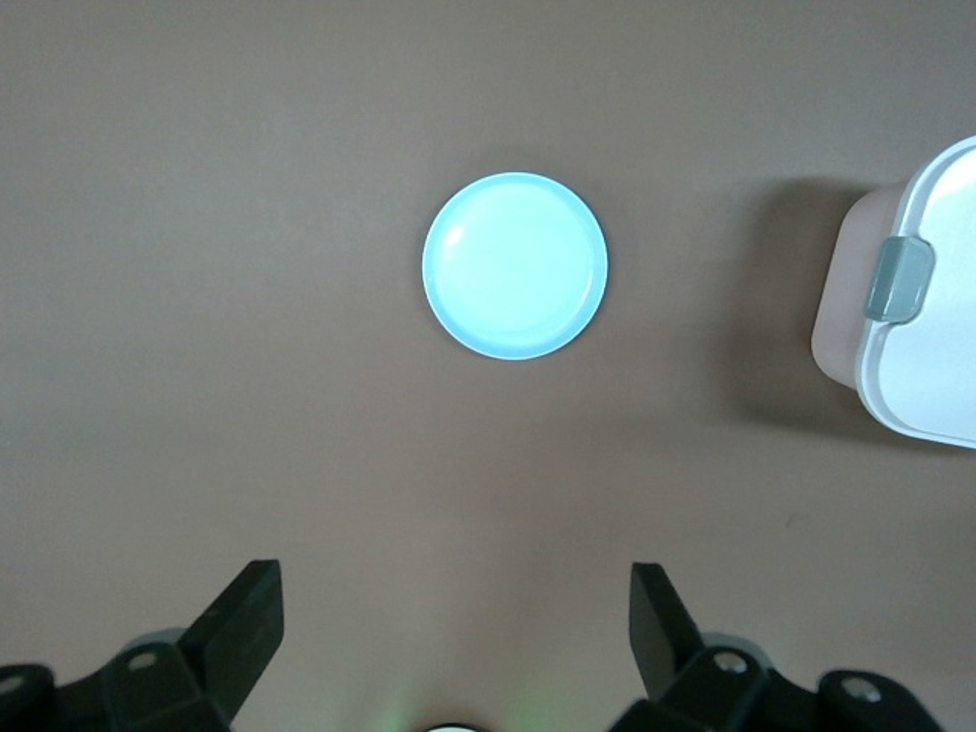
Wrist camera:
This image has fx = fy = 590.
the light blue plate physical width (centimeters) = 18.5
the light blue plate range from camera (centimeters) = 59.9
